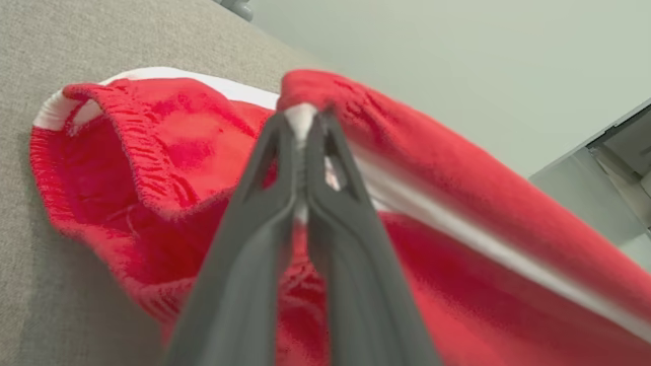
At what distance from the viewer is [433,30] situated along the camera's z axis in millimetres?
868

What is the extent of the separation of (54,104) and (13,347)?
97 mm

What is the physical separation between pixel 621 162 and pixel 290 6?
156.25 inches

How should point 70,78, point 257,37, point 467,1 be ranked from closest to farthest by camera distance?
point 70,78 < point 257,37 < point 467,1

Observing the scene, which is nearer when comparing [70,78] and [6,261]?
[6,261]

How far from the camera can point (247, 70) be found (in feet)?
1.234

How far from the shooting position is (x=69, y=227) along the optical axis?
0.191 meters

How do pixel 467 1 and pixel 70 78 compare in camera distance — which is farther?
pixel 467 1

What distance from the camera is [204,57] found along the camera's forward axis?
340 mm

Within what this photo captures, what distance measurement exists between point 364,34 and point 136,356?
730mm

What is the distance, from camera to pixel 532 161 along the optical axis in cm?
126.3

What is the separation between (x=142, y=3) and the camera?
0.325 metres

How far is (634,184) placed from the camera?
3.990 meters

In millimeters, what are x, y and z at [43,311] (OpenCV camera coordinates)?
(-103, 48, 181)

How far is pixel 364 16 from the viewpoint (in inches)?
31.81

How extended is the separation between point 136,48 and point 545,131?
108.5 centimetres

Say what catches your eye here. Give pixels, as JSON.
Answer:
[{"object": "garment", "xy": [466, 281]}]

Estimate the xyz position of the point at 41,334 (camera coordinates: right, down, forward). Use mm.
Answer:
(-102, 54, 178)
